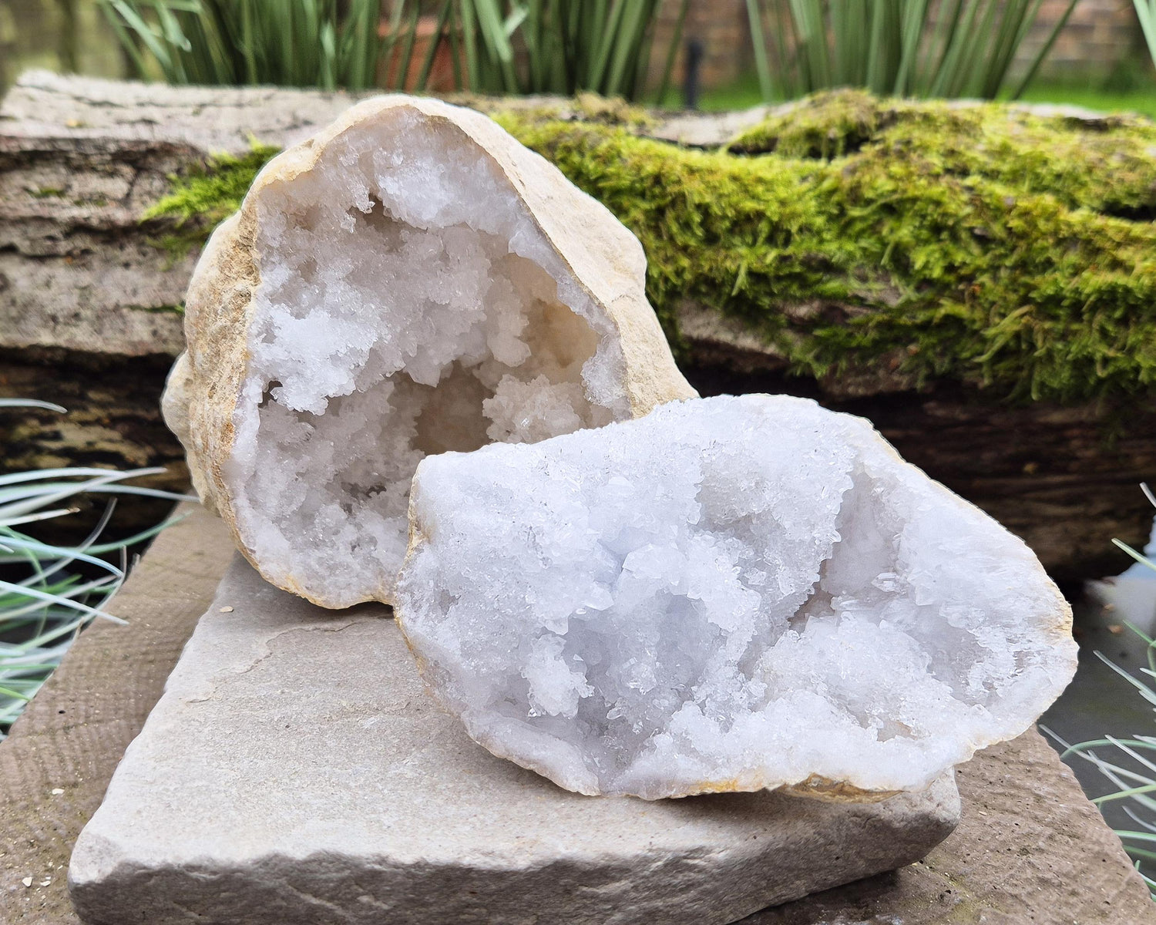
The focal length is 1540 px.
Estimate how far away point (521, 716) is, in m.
0.310
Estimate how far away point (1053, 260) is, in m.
0.454
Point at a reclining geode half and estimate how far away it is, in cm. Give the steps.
Pixel: (725, 608)
Edges: (401, 576), (1072, 640)
Size in the image = √((1072 − 401)² + (640 − 576)²) = 674 px
Physical size ≈ 13.5 cm
Distance = focal length × physical size / size in the image = 1540 × 13.5 / 674 = 30.8 cm
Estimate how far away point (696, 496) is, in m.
0.316
